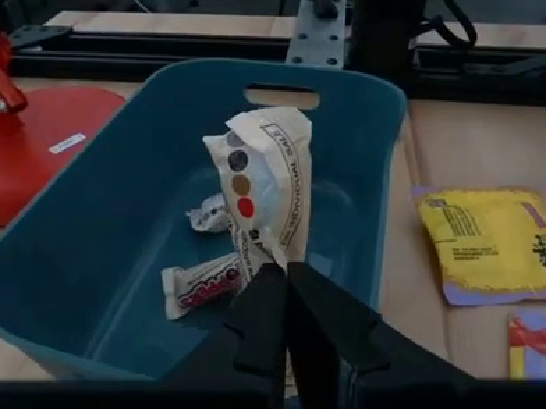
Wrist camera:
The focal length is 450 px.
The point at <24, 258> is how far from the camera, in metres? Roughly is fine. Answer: Roughly 0.17m
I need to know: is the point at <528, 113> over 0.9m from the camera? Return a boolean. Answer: False
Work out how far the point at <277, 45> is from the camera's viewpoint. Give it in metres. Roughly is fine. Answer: Roughly 0.44m
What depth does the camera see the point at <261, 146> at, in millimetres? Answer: Roughly 103mm
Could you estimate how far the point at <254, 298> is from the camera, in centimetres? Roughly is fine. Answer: Roughly 8cm
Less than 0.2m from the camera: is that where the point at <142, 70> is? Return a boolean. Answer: False
